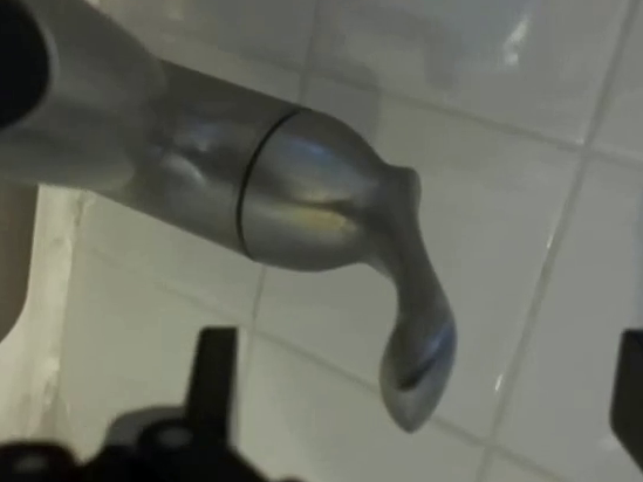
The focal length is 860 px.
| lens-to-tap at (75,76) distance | 139 mm |
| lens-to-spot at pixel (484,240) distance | 310 mm |
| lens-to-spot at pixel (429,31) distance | 308 mm |
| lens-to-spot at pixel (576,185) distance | 290 mm |
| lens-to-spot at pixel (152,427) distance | 120 mm |
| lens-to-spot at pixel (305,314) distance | 357 mm |
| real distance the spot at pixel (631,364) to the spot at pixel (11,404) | 353 mm |
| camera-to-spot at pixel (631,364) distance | 157 mm |
